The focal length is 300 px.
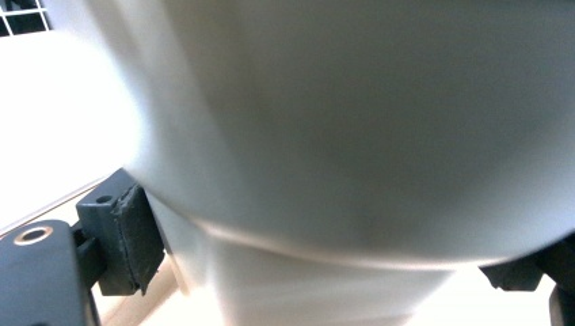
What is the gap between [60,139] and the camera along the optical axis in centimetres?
19.4

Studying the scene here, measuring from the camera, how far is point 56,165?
17.6 centimetres

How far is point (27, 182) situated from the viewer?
0.533 feet

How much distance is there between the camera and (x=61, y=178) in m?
0.17

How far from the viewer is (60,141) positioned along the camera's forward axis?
0.19 metres

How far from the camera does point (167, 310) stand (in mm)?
129
